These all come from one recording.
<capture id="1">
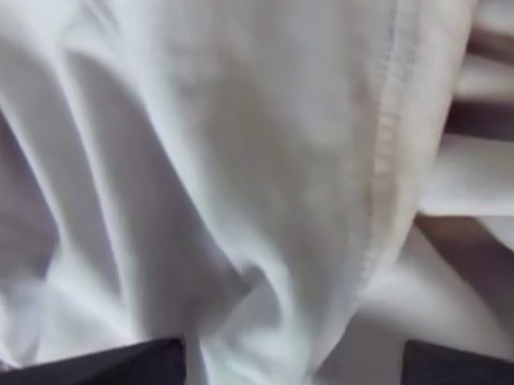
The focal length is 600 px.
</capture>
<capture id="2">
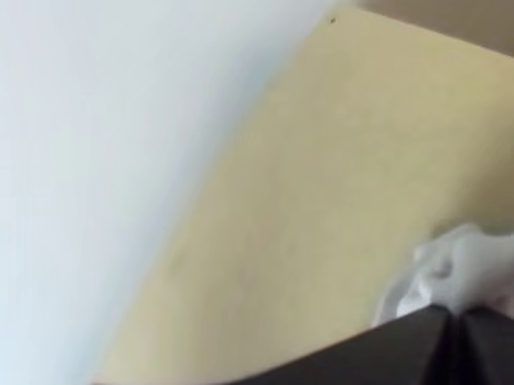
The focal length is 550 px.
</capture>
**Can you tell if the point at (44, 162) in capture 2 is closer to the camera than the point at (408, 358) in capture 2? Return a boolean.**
false

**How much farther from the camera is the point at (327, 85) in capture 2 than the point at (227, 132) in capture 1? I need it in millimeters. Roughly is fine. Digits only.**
372

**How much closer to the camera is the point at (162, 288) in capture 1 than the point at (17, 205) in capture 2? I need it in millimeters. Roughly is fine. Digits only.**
409

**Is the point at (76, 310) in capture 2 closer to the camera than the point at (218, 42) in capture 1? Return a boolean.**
false

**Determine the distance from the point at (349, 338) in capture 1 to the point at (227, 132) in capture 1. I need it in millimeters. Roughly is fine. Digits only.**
59

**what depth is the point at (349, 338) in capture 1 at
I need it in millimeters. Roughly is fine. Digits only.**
141

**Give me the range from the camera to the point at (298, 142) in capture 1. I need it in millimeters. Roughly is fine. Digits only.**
120

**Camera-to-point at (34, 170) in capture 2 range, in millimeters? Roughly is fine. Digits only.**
540

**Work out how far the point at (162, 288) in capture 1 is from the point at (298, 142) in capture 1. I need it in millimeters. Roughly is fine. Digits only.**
46

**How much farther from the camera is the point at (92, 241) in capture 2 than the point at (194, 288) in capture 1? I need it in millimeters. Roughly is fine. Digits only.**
463

